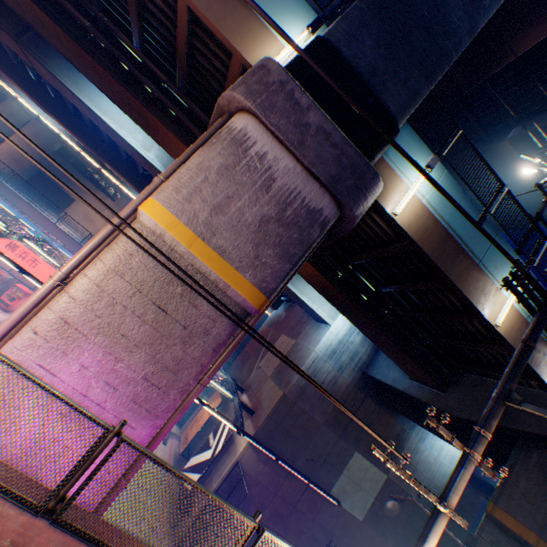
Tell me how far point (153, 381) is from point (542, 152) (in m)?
18.4

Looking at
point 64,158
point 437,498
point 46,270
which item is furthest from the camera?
point 64,158

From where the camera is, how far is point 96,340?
4.97 m

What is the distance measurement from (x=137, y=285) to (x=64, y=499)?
3.17m

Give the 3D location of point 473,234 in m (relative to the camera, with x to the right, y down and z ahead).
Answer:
(6.35, -1.23, 8.66)

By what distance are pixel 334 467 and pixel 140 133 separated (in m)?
21.8

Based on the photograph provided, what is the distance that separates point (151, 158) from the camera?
1436 centimetres

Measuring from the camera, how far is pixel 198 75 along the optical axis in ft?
28.7

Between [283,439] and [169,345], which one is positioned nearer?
[169,345]

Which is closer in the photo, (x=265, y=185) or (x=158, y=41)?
(x=265, y=185)

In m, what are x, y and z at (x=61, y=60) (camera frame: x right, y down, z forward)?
(-10.34, -10.43, 13.38)

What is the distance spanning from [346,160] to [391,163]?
7.25 ft

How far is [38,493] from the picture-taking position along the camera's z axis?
11.6 ft

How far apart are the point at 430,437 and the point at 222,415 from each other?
14.9m

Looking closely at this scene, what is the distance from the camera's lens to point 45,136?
40.8m

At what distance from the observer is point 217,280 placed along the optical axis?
18.4 ft

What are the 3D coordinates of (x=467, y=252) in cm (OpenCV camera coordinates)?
(611, -66, 859)

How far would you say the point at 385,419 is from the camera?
58.1 feet

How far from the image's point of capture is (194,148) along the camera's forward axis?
6.02m

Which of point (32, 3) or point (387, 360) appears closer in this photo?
point (32, 3)

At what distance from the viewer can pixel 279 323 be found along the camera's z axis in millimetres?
24469

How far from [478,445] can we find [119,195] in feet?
168

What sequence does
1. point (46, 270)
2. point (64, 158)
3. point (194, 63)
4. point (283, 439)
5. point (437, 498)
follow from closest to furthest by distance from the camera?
point (437, 498)
point (194, 63)
point (283, 439)
point (46, 270)
point (64, 158)
